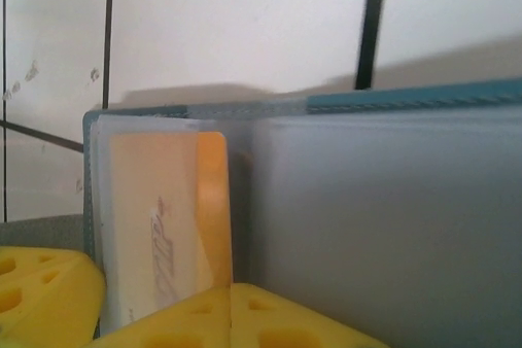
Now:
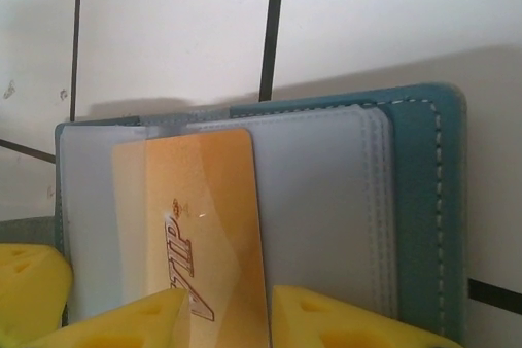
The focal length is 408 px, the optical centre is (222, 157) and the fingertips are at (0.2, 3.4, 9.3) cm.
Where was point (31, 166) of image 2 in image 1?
[57, 155]
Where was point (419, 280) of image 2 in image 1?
out of view
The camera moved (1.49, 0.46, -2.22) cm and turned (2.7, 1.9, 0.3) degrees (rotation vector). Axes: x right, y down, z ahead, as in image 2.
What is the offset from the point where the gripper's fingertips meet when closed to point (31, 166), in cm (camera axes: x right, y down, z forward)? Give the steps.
Match in image 1: (57, 155)
Lens distortion: small
Corrected for the turn = (57, 155) rotated by (-2.7, -1.9, -0.3) degrees = (41, 175)
Shift in x = 41 − 31 = 10 px
Pixels from centre = 41 − 222 = -181 px
Depth = (focal length × move right − pixels from centre × move ahead) / shift = (408 × 1.49 − (-181) × (-2.22)) / 10 = (607.92 − 401.82) / 10 = 206.1 / 10 = 20.6 cm
Right of the camera = (x − centre x) × depth / focal length = (31 − 222) × 20.6 / 408 = -9.6 cm
Down from the camera = (y − centre y) × depth / focal length = (166 − 157) × 20.6 / 408 = 0.5 cm
From the fingertips = (right, down, depth) − fingertips = (-9.6, 0.5, 20.6) − (0.2, 3.4, 9.3) = (-9.8, -2.9, 11.3) cm
Between the fingers? no
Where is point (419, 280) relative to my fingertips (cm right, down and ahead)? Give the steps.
Match in image 1: out of view, so can't triangulate
Depth by eye ≈ 7.6 cm
Right of the camera = (x − centre x) × depth / focal length = (419 − 222) × 7.6 / 408 = 3.7 cm
Down from the camera = (y − centre y) × depth / focal length = (280 − 157) × 7.6 / 408 = 2.3 cm
From the fingertips = (right, down, depth) − fingertips = (3.7, 2.3, 7.6) − (0.2, 3.4, 9.3) = (3.5, -1.1, -1.7) cm
Between the fingers? maybe
